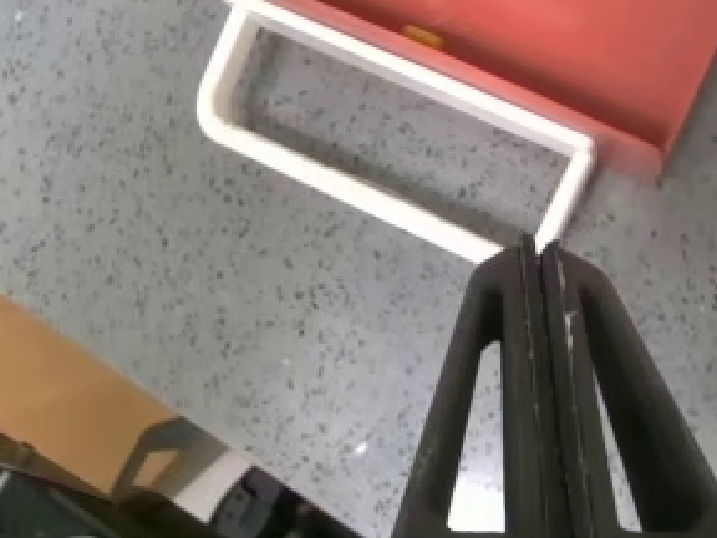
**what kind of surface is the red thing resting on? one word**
countertop

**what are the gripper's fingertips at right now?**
they're at a corner of the white handle.

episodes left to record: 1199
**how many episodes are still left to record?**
1199 episodes

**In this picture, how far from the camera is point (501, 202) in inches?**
12.7 inches

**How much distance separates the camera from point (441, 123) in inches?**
13.2 inches

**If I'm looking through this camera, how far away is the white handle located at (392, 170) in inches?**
13.4 inches

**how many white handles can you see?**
there's one white handle.

